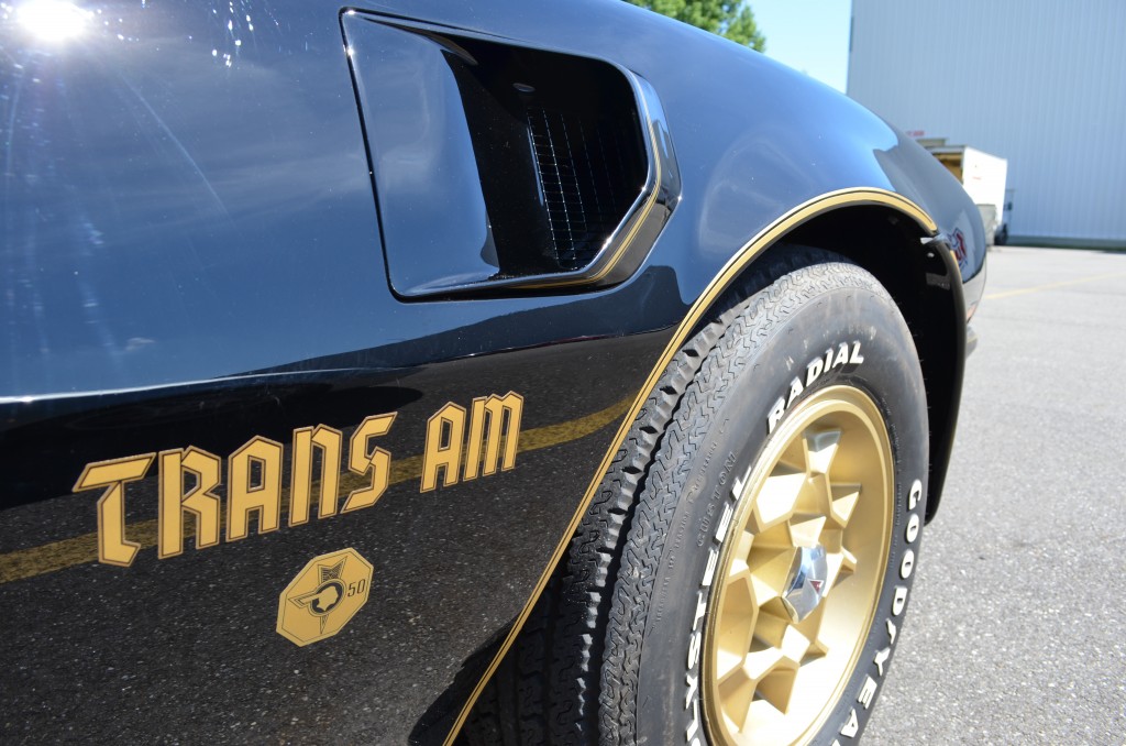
Query: Does the width of the fender vent at pixel [507, 160] exceed 11 centimetres?
Result: Yes.
Query: How long is the wheel center cap at pixel [806, 581] in reality, in centimeters? A rough figure will do.
Result: About 8 centimetres.
Query: How far is the fender vent at pixel [507, 160] to the wheel center cap at pixel [806, 581], in centimeters? A rough figure will do.
Result: About 54 centimetres.
Query: Can you tell how far the fender vent at pixel [507, 160] is from the camera, in centimeters? A rough figure will do.
Result: About 82 centimetres.
